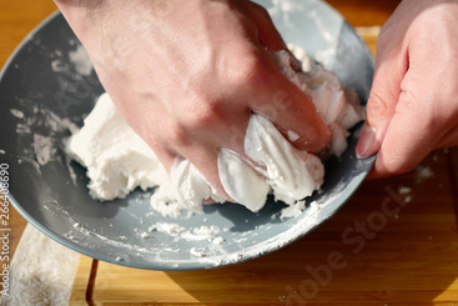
[INFO] the white dough at (236, 171) len: 15 cm
[INFO] depth reading for the white dough at (236, 171): 42 cm
[INFO] d(the wooden cutting board at (337, 254), the white dough at (236, 171)): 7 cm
